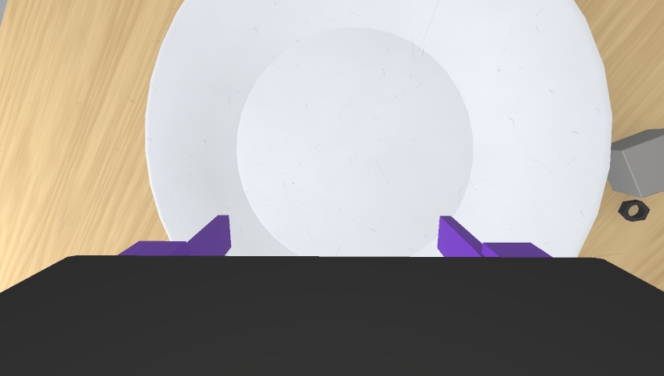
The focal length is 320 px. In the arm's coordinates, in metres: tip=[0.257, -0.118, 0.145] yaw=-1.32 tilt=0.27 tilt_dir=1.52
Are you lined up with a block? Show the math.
Block: pixel (638, 164)
Where the gripper would land: (359, 204)
Error right in the picture ≈ 0.128 m
Error up in the picture ≈ 0.029 m
Picture right, in the arm's axes = (cos(yaw), sin(yaw)) = (cos(-1.32), sin(-1.32)) = (0.248, -0.969)
Picture up, in the arm's axes = (-sin(yaw), cos(yaw)) = (0.969, 0.248)
Move = error right × picture right + error up × picture up = 0.128 × (0.248, -0.969) + 0.029 × (0.969, 0.248) = (0.060, -0.117) m
Goal = tip + move = (0.257, -0.118) + (0.060, -0.117) = (0.317, -0.235) m
Length of the move = √(0.060² + (-0.117)²) = 0.131 m
Lined up (within 0.02 m)? 0.131 ≥ 0.02, so no
